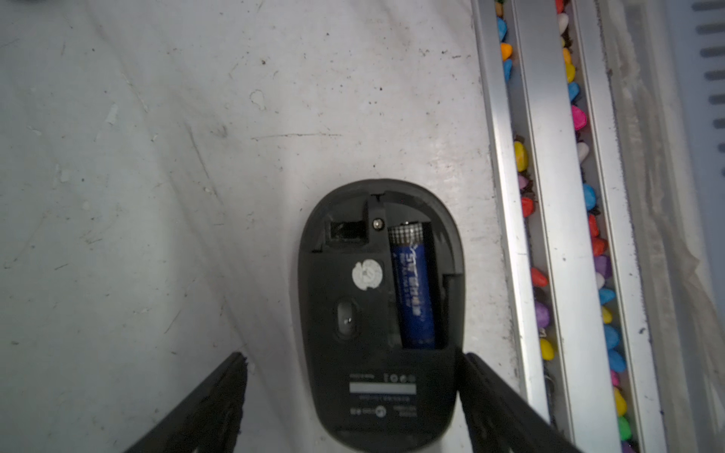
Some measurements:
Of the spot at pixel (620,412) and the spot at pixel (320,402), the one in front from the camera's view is the spot at pixel (320,402).
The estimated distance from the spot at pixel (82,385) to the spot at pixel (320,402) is 11.8 centimetres.
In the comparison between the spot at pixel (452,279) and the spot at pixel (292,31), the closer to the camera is the spot at pixel (452,279).
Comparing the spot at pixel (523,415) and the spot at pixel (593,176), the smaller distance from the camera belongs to the spot at pixel (523,415).
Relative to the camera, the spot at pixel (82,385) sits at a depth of 11.8 centimetres.
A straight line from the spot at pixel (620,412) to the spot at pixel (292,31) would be 23.4 centimetres long.
